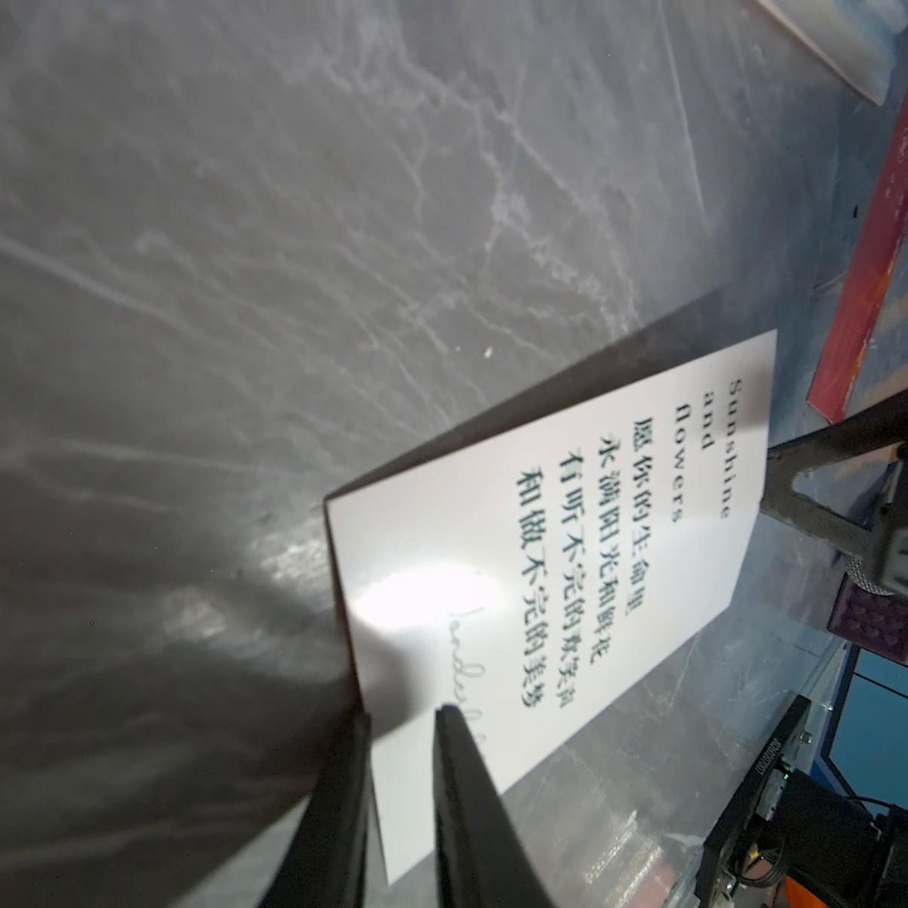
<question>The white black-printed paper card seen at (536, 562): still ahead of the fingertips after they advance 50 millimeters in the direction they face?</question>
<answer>No</answer>
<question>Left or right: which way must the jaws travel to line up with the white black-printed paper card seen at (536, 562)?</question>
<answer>It's right for the white black-printed paper card seen at (536, 562).</answer>
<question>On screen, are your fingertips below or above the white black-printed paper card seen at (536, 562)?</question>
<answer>The fingertips appear below the white black-printed paper card seen at (536, 562) in the 2D image.</answer>
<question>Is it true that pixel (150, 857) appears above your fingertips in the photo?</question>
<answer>No.</answer>
